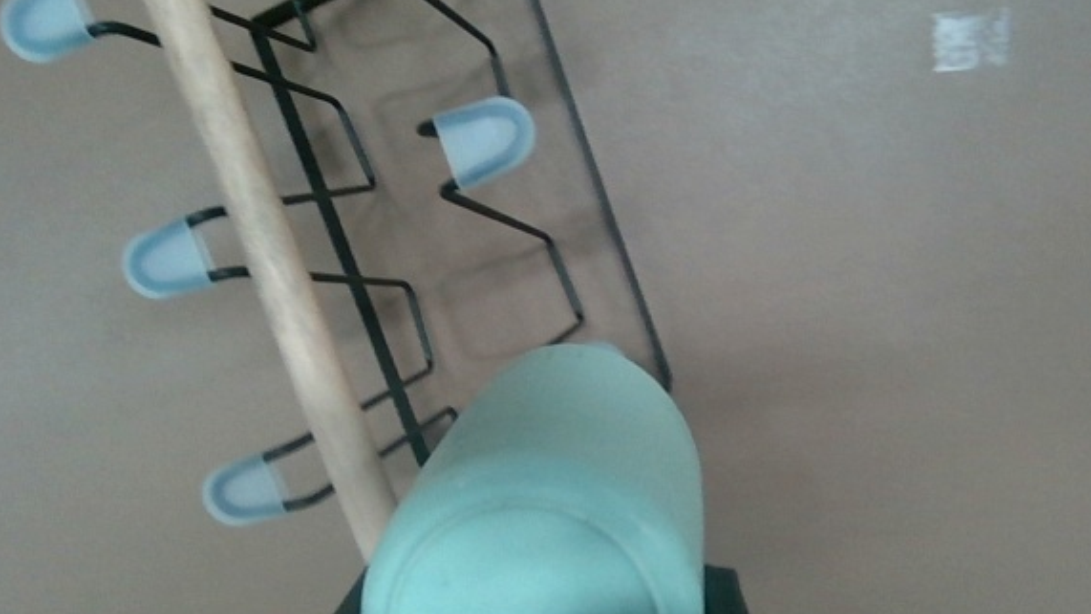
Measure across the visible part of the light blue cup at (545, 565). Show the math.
Physical size ≈ 5.4 cm
Edge pixels: (371, 565), (702, 565)
Apparent size = 702 - 371 = 331 px
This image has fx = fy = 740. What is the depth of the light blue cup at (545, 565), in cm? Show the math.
Depth = focal length · physical size / apparent size = 740 · 5.4 / 331 = 12.1 cm
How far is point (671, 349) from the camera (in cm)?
34.7
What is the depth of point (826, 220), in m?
0.33
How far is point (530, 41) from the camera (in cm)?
33.3
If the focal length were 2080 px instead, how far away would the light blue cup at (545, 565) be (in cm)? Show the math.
Depth = focal length · physical size / apparent size = 2080 · 5.4 / 331 = 33.9 cm
